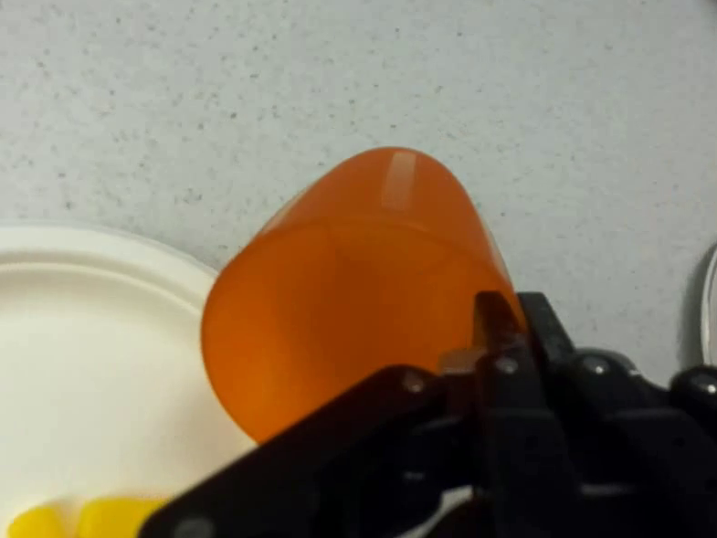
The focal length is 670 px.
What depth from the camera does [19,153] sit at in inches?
8.41

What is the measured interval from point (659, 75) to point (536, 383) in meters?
0.307

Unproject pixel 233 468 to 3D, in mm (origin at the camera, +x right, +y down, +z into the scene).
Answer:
(-18, 29, 100)

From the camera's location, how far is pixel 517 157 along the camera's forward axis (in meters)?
0.306

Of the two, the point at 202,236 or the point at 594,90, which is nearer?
the point at 202,236

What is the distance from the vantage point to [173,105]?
9.41 inches

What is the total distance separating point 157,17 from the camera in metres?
0.242

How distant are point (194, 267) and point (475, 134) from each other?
147 millimetres

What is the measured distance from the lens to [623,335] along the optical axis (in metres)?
0.315

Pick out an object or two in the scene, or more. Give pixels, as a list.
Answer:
- cup [352,318]

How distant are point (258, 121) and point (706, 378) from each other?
0.183 m

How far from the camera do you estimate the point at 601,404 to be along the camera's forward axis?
0.373 feet

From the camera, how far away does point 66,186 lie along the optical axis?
8.58 inches

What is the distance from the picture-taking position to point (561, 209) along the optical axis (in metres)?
0.312

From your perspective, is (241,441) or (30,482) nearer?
(30,482)

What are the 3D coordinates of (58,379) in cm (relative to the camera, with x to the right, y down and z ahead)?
(-8.8, 3.2, 20.1)

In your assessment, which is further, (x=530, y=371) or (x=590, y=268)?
(x=590, y=268)

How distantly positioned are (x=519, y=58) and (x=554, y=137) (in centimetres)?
4.2
